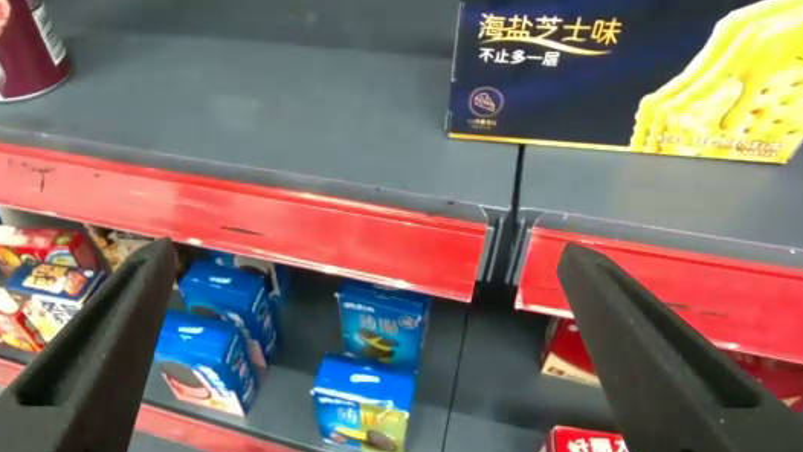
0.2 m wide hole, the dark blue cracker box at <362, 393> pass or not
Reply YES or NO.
YES

